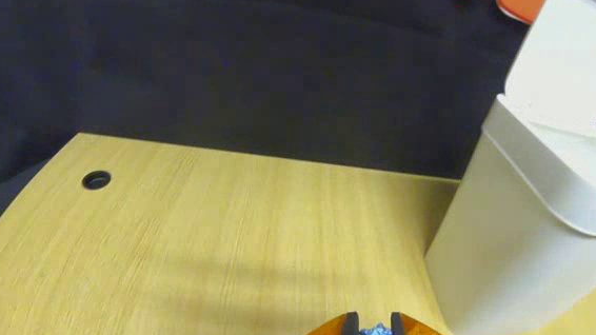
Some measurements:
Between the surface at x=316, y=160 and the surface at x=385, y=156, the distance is 13.0 centimetres.
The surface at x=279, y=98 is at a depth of 51.6 centimetres.
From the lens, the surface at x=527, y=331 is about 39.3 centimetres away.
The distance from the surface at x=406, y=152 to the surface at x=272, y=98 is 26.7 centimetres.
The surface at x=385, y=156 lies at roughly 60.2 centimetres from the camera.
